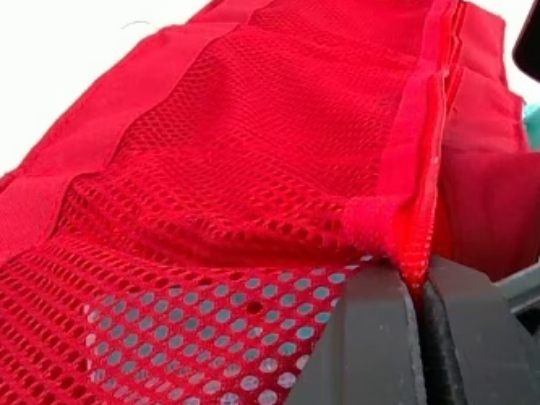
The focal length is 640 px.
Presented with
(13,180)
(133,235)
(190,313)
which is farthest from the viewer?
(13,180)

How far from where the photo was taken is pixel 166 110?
0.196 m

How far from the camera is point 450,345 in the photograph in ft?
0.225

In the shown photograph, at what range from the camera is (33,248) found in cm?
15.2

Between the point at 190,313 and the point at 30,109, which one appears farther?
the point at 30,109

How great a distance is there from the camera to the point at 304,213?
0.418 feet

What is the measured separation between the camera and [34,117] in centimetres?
24.4

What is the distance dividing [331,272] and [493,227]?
0.075 m

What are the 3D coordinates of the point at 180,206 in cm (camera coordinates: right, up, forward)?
(-2.0, -0.1, 14.9)

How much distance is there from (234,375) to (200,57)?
0.449 ft

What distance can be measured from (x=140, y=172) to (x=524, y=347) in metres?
0.121

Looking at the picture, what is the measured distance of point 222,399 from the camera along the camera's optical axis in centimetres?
10.1

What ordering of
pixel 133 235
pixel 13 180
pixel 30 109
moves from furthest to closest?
pixel 30 109 > pixel 13 180 > pixel 133 235

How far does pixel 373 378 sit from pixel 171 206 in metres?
0.093

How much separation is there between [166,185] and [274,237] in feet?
0.147

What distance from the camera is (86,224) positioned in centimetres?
15.6

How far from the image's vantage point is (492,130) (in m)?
0.221

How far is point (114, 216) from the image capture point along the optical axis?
15.3 centimetres

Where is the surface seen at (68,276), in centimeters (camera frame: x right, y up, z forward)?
(-4.1, -1.5, 13.6)

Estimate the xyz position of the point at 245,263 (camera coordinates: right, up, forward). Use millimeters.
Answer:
(-4, -12, 128)

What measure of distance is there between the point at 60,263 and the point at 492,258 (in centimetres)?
10.3

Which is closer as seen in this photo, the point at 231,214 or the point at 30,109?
the point at 231,214
